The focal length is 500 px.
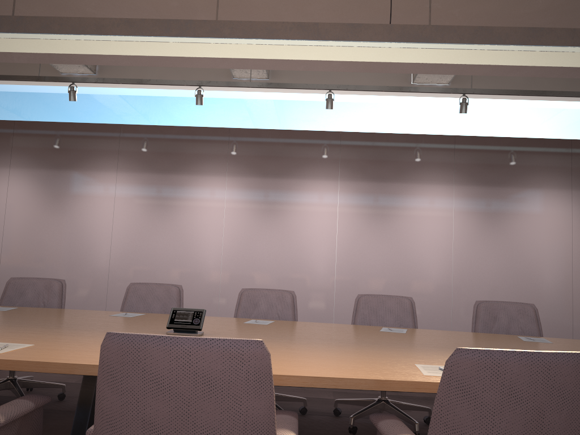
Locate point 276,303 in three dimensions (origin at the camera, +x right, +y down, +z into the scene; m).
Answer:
(-0.11, 0.71, 4.15)

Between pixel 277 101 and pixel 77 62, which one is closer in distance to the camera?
pixel 77 62

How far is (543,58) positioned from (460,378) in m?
2.19

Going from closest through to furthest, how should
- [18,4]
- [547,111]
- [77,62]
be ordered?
1. [18,4]
2. [77,62]
3. [547,111]

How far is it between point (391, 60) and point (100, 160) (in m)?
5.25

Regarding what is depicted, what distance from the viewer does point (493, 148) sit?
683cm

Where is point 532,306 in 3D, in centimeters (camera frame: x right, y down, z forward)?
(191, 70, 396)

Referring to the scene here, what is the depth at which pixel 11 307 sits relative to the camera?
368cm

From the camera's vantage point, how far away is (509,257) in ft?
21.9

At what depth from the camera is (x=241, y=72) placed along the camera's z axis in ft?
22.5

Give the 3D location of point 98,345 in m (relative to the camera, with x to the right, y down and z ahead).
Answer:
(-0.88, 0.59, 2.32)

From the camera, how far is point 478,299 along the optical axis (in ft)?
21.8

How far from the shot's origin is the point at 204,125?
24.3ft

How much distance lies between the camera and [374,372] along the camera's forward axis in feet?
6.57

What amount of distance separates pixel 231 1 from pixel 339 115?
3.76m

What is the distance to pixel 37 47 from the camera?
3.05 meters

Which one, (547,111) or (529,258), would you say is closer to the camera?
(529,258)

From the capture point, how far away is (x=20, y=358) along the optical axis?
194cm

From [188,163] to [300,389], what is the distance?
11.9ft

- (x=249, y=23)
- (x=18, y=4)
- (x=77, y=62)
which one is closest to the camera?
(x=249, y=23)

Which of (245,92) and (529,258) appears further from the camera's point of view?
(245,92)

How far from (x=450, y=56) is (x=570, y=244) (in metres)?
4.87

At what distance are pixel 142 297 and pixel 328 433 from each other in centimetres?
186
